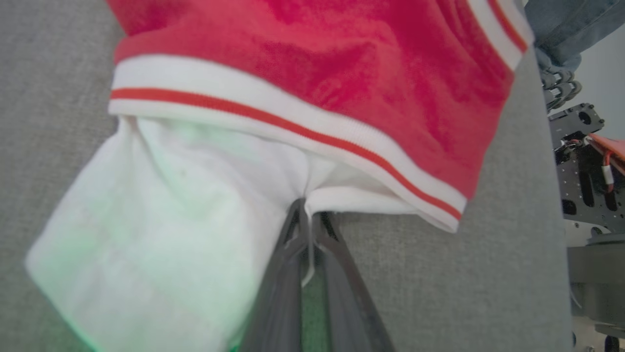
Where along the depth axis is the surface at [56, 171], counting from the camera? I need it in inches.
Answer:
3.1 in
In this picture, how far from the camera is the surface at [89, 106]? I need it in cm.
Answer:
8.6 cm
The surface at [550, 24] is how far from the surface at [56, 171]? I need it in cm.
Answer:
68.1 cm
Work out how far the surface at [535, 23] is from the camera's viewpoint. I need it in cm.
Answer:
43.2 cm
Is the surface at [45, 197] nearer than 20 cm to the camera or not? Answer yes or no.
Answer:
yes
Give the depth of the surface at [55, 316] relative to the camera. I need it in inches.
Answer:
2.7 in
